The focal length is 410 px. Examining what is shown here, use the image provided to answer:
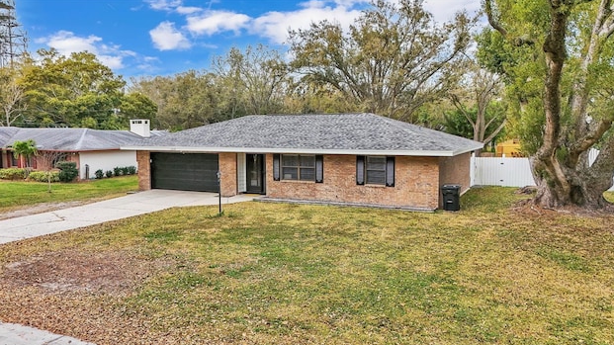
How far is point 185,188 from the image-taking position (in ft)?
60.0

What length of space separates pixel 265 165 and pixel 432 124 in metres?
26.1

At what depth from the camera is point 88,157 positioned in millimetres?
23535

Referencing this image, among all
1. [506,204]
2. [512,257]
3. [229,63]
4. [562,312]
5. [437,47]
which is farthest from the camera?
[229,63]

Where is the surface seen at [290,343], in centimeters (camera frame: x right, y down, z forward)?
(-20, 201, 477)

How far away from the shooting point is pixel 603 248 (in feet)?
28.6

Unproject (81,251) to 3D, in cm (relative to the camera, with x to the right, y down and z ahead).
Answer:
(-490, 172, 884)

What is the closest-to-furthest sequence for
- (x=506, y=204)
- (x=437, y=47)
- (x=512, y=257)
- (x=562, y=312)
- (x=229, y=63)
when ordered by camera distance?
(x=562, y=312), (x=512, y=257), (x=506, y=204), (x=437, y=47), (x=229, y=63)

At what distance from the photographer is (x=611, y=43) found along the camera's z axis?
10.6 meters

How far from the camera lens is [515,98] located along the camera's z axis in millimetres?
13296

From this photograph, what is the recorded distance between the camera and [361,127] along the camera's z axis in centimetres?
1617

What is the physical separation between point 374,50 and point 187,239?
73.2 feet

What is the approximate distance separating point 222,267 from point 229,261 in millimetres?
370

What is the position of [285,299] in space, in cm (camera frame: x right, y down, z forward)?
(-32, 189, 606)

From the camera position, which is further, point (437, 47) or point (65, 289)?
point (437, 47)

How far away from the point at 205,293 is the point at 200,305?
0.49m

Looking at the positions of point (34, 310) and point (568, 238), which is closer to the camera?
point (34, 310)

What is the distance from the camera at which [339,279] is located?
6894mm

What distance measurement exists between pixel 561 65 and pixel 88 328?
35.0 feet

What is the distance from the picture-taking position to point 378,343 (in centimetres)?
473

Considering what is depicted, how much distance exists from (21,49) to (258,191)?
154ft

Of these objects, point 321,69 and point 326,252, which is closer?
point 326,252

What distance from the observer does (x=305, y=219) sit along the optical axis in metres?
11.9
